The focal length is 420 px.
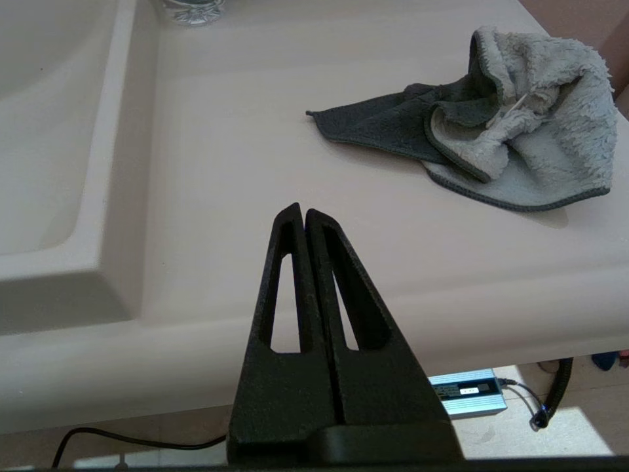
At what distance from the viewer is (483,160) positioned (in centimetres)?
29.1

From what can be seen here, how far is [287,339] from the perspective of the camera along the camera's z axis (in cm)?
23.6

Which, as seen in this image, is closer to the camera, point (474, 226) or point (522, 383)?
point (474, 226)

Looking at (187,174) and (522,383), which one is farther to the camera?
(522,383)

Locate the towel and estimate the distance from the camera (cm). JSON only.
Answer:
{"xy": [485, 137], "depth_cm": 29.6}

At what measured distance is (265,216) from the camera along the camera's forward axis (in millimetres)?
286

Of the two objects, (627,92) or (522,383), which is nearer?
(627,92)

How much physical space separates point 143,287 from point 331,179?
0.149 meters

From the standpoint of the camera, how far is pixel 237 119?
0.340m

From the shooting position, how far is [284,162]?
12.36 inches

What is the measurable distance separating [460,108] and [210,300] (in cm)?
22.0

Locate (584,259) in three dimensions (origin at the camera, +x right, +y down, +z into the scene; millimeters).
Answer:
(166, 15, 276)

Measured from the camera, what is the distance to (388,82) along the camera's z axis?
0.371 m

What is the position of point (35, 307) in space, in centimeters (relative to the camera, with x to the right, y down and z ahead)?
(-15.3, 3.9, 21.6)

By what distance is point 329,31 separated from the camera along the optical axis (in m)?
0.413

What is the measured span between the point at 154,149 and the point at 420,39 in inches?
10.63

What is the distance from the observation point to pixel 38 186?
1.082 ft

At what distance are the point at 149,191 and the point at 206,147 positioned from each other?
0.187 ft
